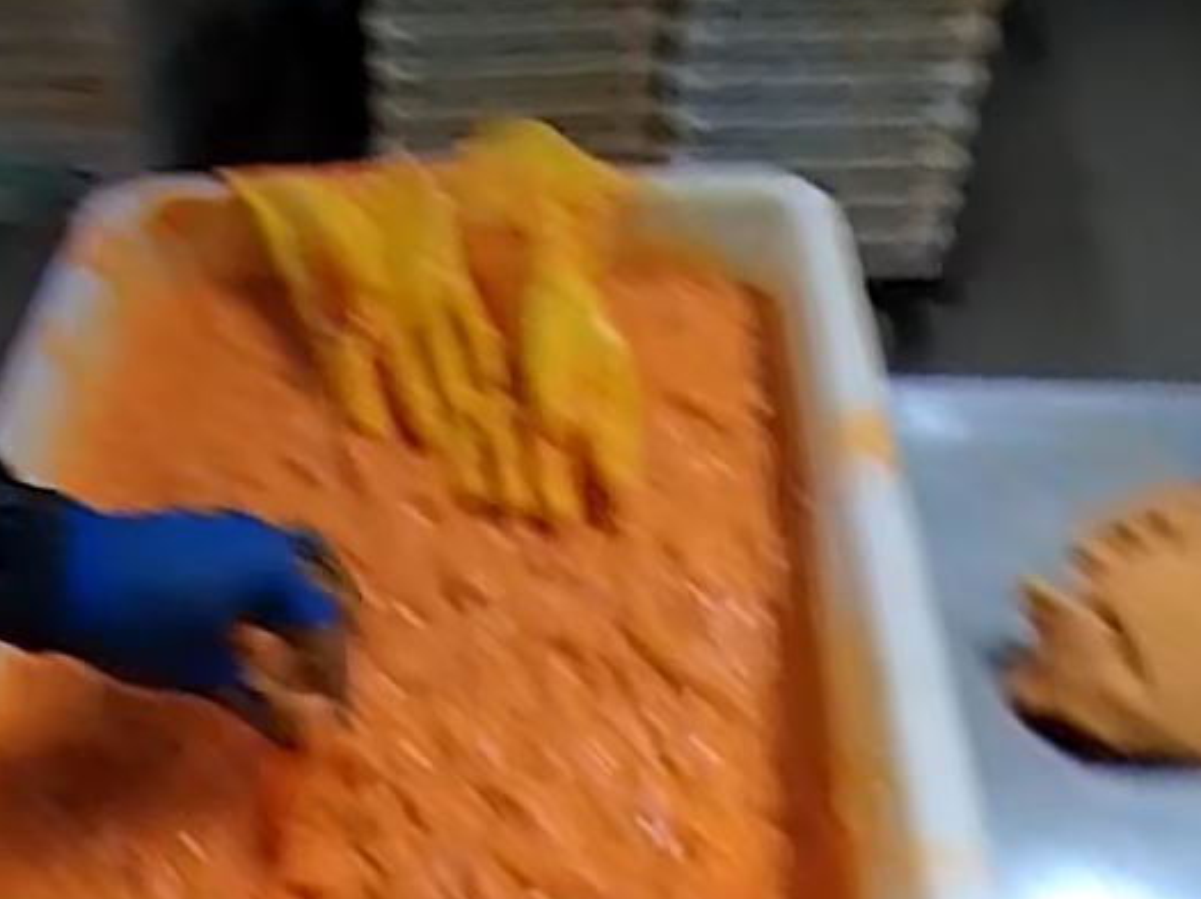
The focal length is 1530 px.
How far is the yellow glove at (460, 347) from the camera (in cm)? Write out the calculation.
Opposite edges: (230, 186), (630, 188)
Real span ≈ 20.1 cm
Span in the image = √((630 − 230)² + (188 − 186)²) = 400 px
Depth = focal length × real span / span in the image = 1530 × 20.1 / 400 = 76.9 cm
